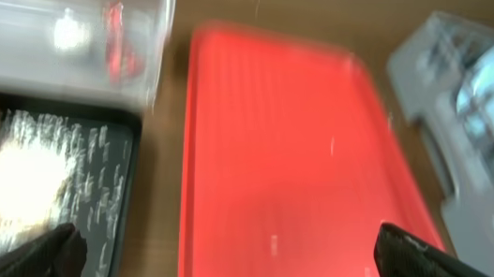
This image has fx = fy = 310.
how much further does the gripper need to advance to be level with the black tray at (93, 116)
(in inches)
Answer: 9.0 inches.
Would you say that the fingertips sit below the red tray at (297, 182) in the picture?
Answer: Yes.
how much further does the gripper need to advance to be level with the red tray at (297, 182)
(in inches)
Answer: 8.8 inches.
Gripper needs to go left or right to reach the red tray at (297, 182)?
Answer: Right.
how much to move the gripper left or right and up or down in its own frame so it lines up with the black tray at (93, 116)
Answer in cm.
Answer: 14.7 centimeters left, 5.6 centimeters down.
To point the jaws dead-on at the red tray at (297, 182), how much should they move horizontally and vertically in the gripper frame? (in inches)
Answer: 3.1 inches right, 5.4 inches down.
